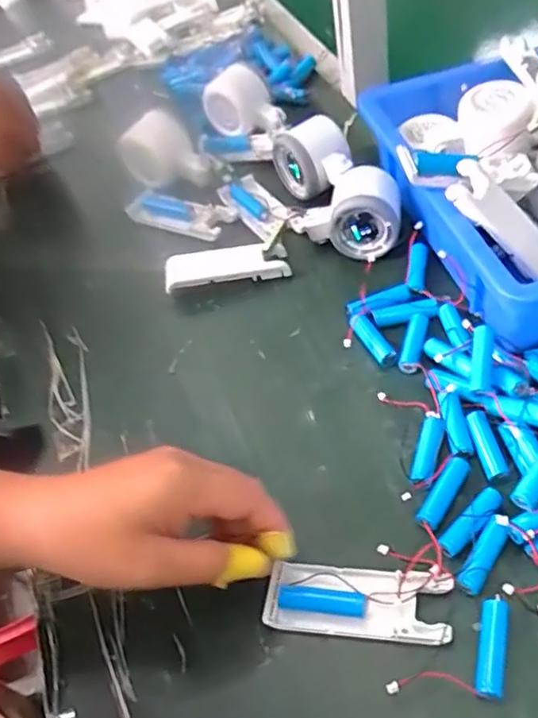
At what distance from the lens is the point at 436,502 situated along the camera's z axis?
1.169 feet

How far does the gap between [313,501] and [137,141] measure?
1.392 ft

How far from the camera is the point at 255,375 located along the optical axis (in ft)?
1.534

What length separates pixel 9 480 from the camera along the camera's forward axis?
1.044 ft

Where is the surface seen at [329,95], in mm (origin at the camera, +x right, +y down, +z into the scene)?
(75, -289, 718)

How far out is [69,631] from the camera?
0.363 meters

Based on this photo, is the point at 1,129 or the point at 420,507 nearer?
the point at 420,507

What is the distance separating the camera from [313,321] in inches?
19.29

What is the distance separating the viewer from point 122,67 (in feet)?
2.790

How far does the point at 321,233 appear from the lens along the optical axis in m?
0.537

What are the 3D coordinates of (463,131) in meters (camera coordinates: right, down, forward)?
(0.156, -0.175, 0.480)

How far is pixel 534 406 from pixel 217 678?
251 mm

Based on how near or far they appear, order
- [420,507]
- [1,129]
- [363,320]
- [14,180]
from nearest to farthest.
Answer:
1. [420,507]
2. [363,320]
3. [1,129]
4. [14,180]

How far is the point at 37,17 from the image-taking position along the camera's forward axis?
1096mm

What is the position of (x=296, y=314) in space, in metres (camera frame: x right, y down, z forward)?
(0.026, -0.032, 0.499)

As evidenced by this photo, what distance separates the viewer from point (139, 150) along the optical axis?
0.647 metres

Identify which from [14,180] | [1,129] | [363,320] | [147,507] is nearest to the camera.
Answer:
[147,507]

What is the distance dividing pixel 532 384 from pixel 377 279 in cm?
15.3

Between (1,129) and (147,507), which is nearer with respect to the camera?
(147,507)

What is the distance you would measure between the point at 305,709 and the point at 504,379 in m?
0.244

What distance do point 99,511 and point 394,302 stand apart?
0.280 meters

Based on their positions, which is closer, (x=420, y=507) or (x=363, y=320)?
(x=420, y=507)

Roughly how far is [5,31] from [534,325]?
1081 millimetres
